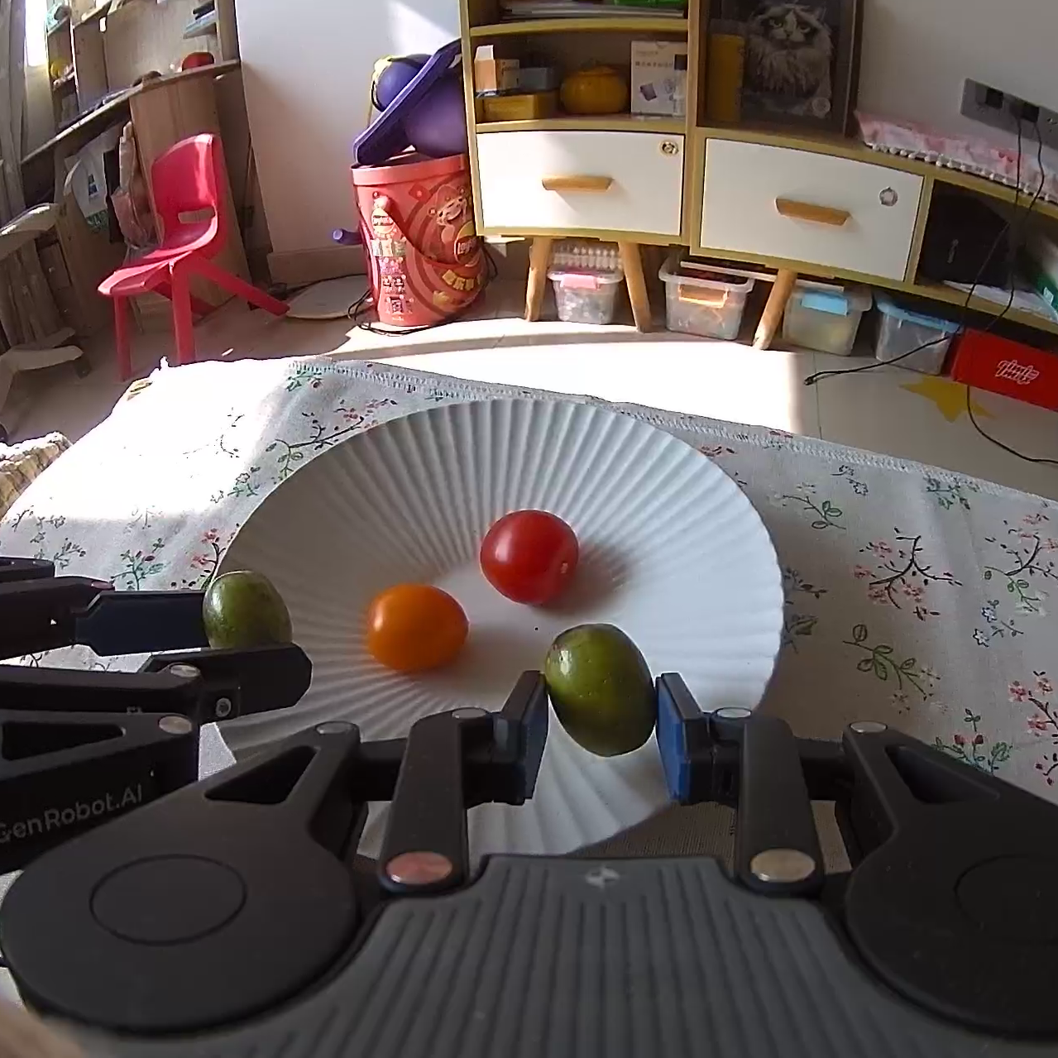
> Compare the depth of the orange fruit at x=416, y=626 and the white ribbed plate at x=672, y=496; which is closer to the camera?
the orange fruit
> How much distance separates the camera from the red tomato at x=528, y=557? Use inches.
~9.0 inches
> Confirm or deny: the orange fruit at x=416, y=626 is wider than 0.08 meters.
nope
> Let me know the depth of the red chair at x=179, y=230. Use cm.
~108.0 centimeters
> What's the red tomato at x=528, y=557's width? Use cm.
~3.7 centimeters
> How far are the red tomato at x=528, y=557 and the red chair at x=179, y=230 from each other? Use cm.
~151.3 centimeters
